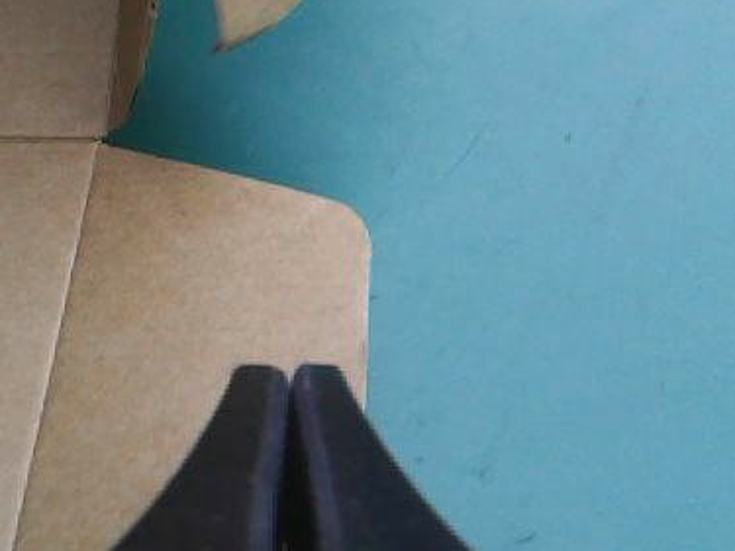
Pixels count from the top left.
**Question:** Could you estimate how far the surface at 98,375 is from the camera (centimeters)?
**Answer:** 30.2 centimetres.

**Question:** Depth reading at the surface at 28,465 (centimeters)?
**Answer:** 28.4 centimetres.

**Question:** What's the z-distance of the surface at 459,455 from the camera (centimeters)?
**Answer:** 33.1 centimetres.

**Question:** Would you say the surface at 259,134 lies more than 70 centimetres from where the camera is?
**Answer:** No.

